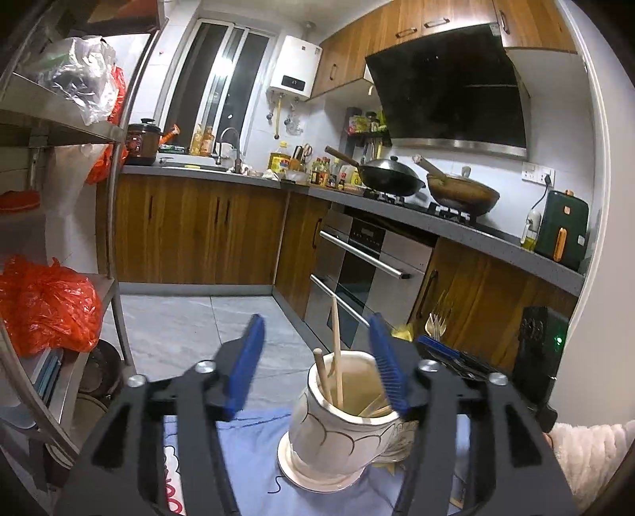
What's the z-distance of the blue cloth near (245, 457) from the camera?
Answer:
0.2 m
What's the z-distance of the oven near (365, 278) from the camera?
Answer:
0.9 m
What's the z-distance of the point at (348, 180) from the camera?
Answer:
1.7 m
